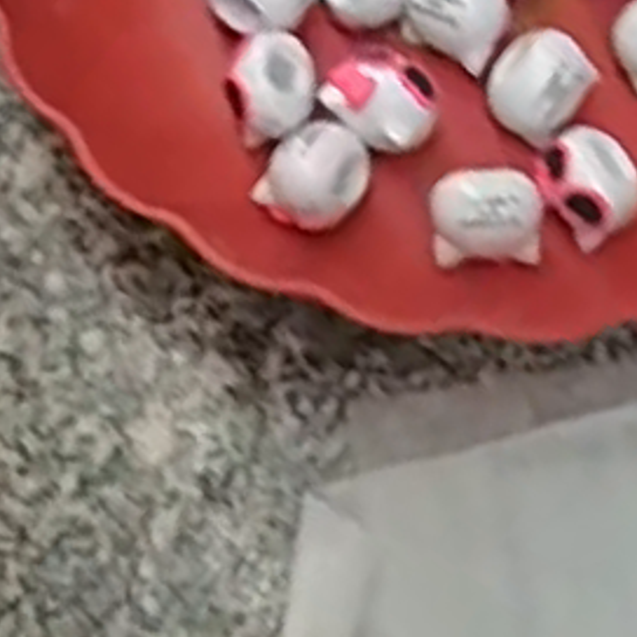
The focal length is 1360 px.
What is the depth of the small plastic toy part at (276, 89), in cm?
32.6
